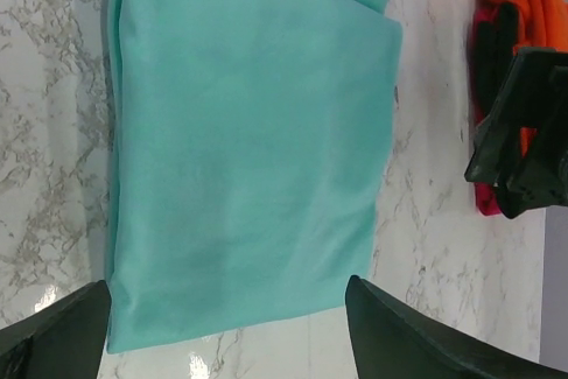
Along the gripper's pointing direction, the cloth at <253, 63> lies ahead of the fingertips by 6 in.
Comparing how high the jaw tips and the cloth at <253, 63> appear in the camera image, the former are lower.
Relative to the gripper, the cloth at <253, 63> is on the right.
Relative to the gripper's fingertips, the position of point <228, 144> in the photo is higher.
